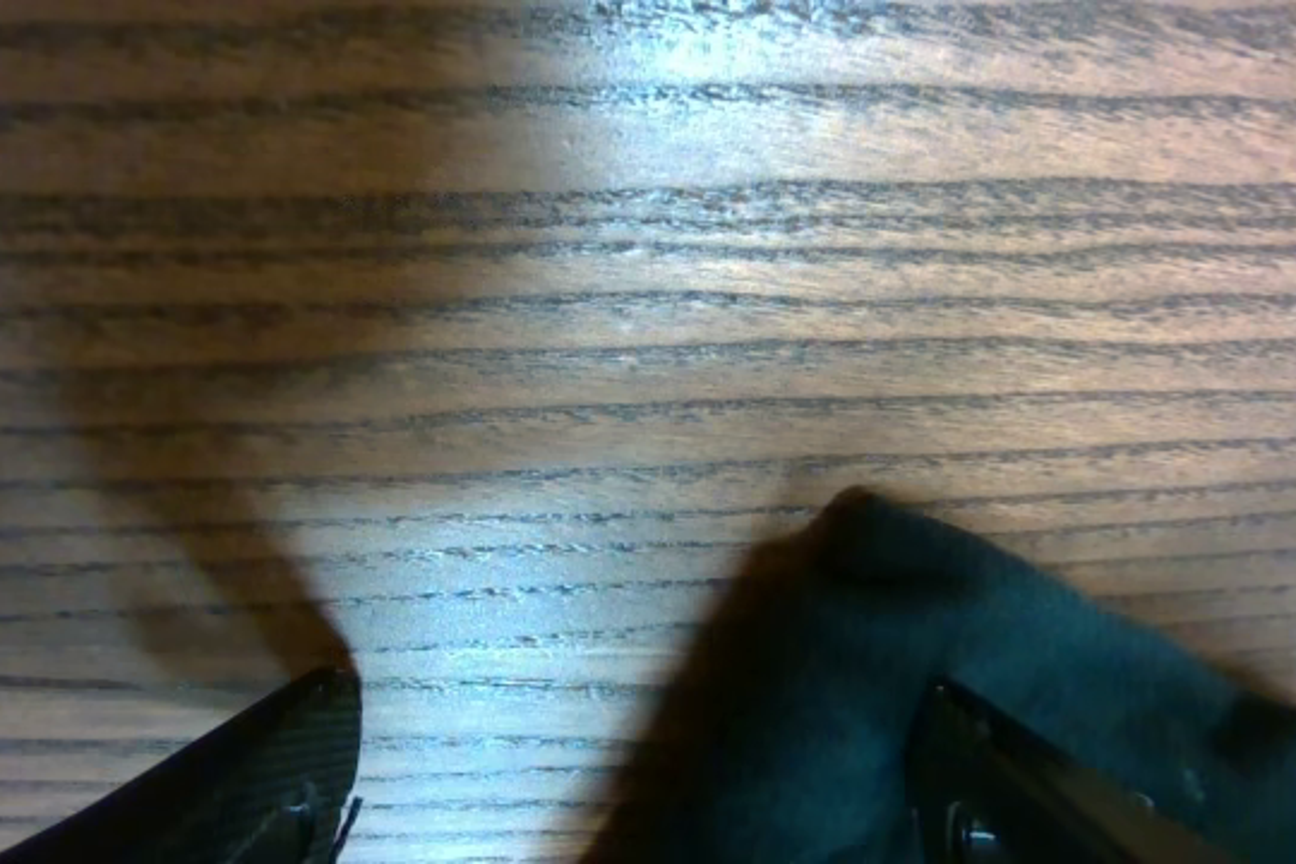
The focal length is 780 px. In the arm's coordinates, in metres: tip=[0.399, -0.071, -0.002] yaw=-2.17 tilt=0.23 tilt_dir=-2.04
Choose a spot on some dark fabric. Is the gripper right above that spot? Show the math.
Dark fabric: at (884, 603)
Going straight down, the gripper lands at: (616, 658)
Offset right in the picture ≈ 0.037 m
Offset up in the picture ≈ 0.006 m
Picture right, in the arm's axes = (cos(yaw), sin(yaw)) = (cos(-2.17), sin(-2.17)) = (-0.564, -0.826)
Picture up, in the arm's axes = (-sin(yaw), cos(yaw)) = (0.826, -0.564)
Move = offset right · picture right + offset up · picture up = 0.037 · (-0.564, -0.826) + 0.006 · (0.826, -0.564) = (-0.016, -0.034) m
Target = tip + move = (0.399, -0.071) + (-0.016, -0.034) = (0.383, -0.105) m
Distance to move = √((-0.016)² + (-0.034)²) = 0.038 m
Lined up (within 0.02 m)? 0.038 ≥ 0.02, so no
